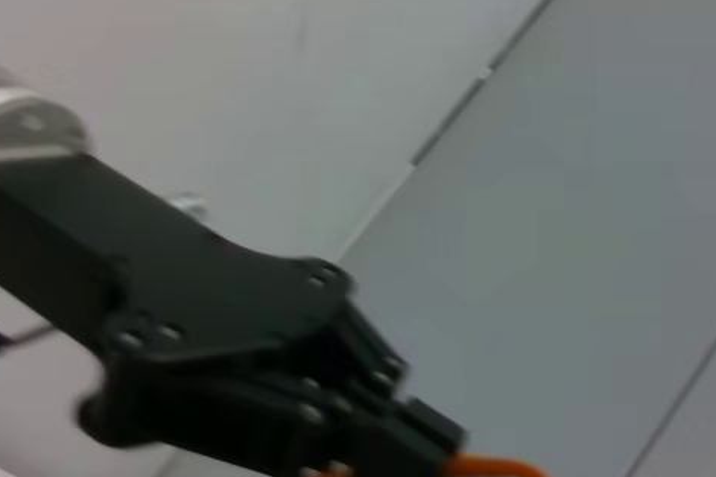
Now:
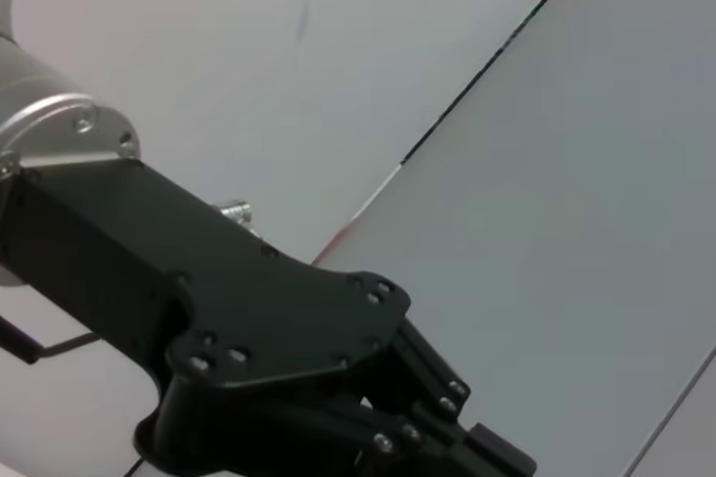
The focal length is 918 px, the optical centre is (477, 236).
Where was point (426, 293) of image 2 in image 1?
[427, 299]
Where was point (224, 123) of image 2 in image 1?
[226, 136]
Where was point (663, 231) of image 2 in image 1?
[658, 232]
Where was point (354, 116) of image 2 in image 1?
[355, 126]
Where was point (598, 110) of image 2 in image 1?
[594, 113]
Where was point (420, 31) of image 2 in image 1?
[418, 40]
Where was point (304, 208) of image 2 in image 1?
[308, 218]
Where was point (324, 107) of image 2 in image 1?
[325, 118]
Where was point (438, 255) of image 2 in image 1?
[439, 262]
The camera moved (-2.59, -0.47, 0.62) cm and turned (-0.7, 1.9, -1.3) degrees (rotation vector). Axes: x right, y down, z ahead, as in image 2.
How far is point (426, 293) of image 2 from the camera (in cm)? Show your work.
Match in image 1: (427, 299)
Lens distortion: small
With the camera's turn undone = (427, 299) rotated by (0.7, -1.9, 1.3) degrees = (395, 286)
Disparity in x = 395 - 426 = -31 px
Pixels from centre = 395 - 477 = -82 px
Depth = (focal length * move right - pixels from centre * move ahead) / disparity = (918 * (-2.59) - (-82) * 0.62) / (-31) = (-2377.62 - (-50.84)) / (-31) = -2326.78 / (-31) = 75.1 cm
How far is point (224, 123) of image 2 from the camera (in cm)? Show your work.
Match in image 1: (226, 136)
Lens distortion: small
With the camera's turn undone = (226, 136) rotated by (0.7, -1.9, 1.3) degrees = (195, 118)
Disparity in x = 195 - 224 = -29 px
Pixels from centre = 195 - 477 = -282 px
Depth = (focal length * move right - pixels from centre * move ahead) / disparity = (918 * (-2.59) - (-282) * 0.62) / (-29) = (-2377.62 - (-174.84)) / (-29) = -2202.78 / (-29) = 76.0 cm
